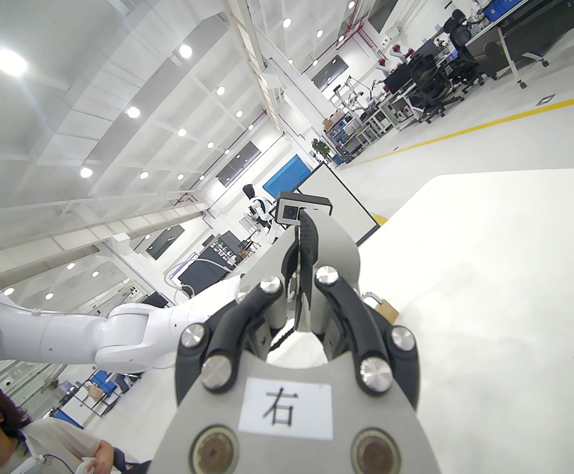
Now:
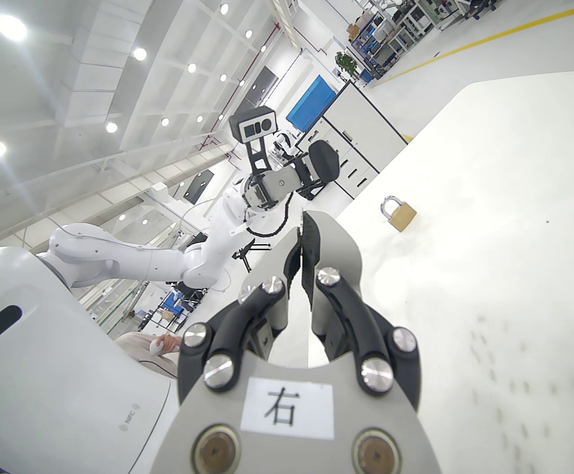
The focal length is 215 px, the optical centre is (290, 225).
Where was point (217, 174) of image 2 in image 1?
[187, 231]
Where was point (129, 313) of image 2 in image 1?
[51, 383]
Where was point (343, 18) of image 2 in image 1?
[320, 113]
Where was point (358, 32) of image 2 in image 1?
[331, 125]
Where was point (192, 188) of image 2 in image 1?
[157, 242]
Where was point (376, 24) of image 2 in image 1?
[347, 121]
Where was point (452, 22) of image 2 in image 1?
[408, 124]
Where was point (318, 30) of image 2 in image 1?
[299, 120]
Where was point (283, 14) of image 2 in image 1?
[270, 103]
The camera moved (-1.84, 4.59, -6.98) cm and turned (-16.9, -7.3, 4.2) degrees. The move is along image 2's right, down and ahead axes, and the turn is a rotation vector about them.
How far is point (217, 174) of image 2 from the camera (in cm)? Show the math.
Match in image 1: (187, 231)
Lens distortion: small
Corrected for the turn = (187, 231) rotated by (16.9, 7.3, -4.2) degrees = (215, 174)
Shift in x = 215 - 217 = -2 px, too small to triangulate
Depth by eye ≈ 599.5 cm
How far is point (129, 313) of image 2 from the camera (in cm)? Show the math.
Match in image 1: (51, 383)
Lens distortion: too large to triangulate
Depth by eye ≈ 450.7 cm
